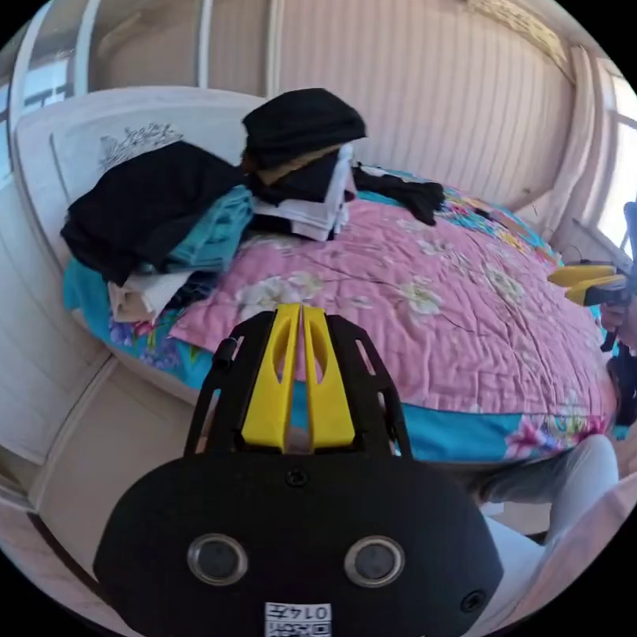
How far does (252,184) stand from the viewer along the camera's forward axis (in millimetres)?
410

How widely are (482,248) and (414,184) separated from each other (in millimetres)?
553

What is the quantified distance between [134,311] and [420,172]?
218.5cm

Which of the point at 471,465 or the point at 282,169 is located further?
the point at 282,169

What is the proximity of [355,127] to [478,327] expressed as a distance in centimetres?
50.0

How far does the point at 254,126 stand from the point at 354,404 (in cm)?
57.5

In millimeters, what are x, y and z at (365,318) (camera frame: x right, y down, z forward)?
(81, 0, 371)

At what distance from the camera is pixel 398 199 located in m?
0.899

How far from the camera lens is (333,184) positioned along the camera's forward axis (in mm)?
428

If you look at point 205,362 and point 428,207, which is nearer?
point 205,362

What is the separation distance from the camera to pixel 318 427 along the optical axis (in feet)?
0.214

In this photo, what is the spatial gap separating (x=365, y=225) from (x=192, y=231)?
1.653 feet

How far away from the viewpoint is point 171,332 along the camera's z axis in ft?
1.043

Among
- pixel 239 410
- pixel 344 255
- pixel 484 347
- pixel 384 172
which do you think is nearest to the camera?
pixel 239 410

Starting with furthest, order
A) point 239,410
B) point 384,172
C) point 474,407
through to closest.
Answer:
point 384,172 > point 474,407 > point 239,410

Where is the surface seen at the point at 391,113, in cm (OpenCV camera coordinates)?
(62.8, -165.5, 126.8)

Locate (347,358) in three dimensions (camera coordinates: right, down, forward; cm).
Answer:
(1.2, 1.6, 8.9)

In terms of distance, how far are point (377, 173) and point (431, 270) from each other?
1.035m

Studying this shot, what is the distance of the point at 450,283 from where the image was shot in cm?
49.5

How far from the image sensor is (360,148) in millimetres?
1560

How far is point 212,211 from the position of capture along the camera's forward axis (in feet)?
1.003

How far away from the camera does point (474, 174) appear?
4.707 ft
